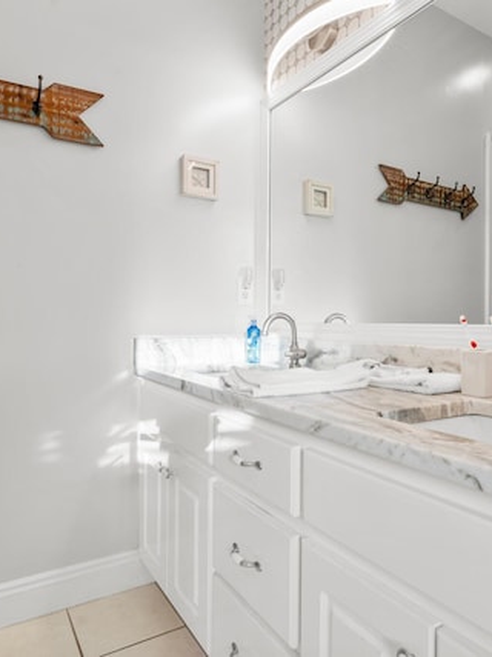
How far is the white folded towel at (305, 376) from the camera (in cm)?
121.3
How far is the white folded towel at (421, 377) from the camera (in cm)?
121.2
